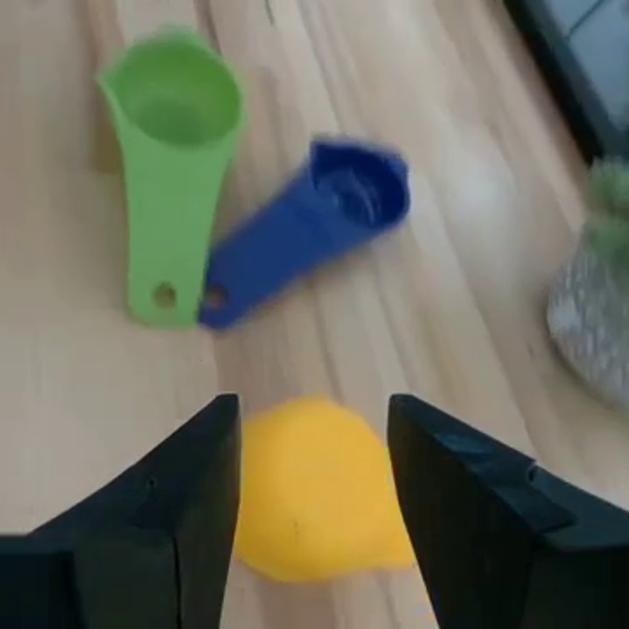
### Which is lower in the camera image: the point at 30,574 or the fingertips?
The point at 30,574.

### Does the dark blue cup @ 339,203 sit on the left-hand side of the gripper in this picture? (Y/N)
N.

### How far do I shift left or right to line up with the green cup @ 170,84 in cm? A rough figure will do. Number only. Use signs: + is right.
-6

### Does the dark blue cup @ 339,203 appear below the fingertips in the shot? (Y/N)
N.

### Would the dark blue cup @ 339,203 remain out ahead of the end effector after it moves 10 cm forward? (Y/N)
Y.

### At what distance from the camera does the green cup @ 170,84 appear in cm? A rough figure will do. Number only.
26

